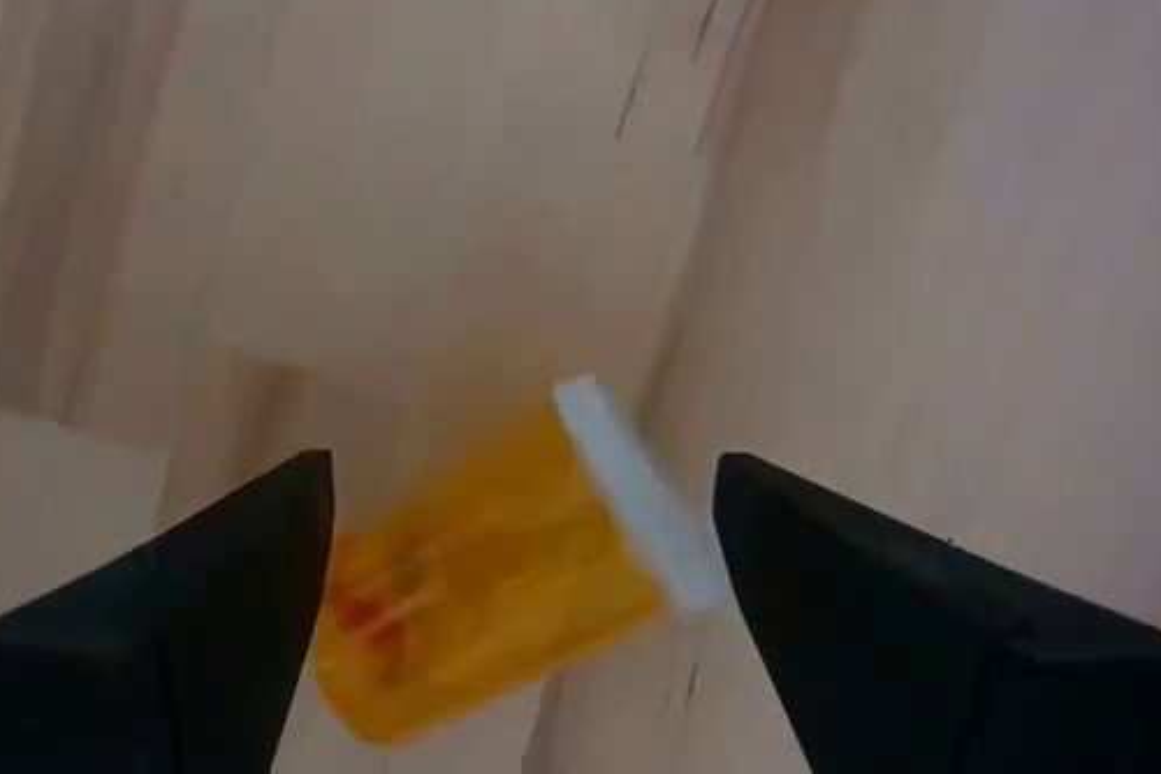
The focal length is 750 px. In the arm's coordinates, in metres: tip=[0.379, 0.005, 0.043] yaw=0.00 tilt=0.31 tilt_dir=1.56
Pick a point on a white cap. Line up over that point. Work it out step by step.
White cap: pixel (640, 497)
Spot straight below the gripper: (520, 446)
Error right in the picture ≈ 0.025 m
Error up in the picture ≈ -0.011 m
Picture right, in the arm's axes = (cos(yaw), sin(yaw)) = (cos(0.00), sin(0.00)) = (1.000, 0.000)
Picture up, in the arm's axes = (-sin(yaw), cos(yaw)) = (0.000, 1.000)
Move = error right · picture right + error up · picture up = 0.025 · (1.000, 0.000) + (-0.011) · (0.000, 1.000) = (0.025, -0.011) m
Target = tip + move = (0.379, 0.005) + (0.025, -0.011) = (0.404, -0.006) m
Length of the move = √(0.025² + (-0.011)²) = 0.027 m
Lined up before the move (within 0.02 m)? 0.027 ≥ 0.02, so no
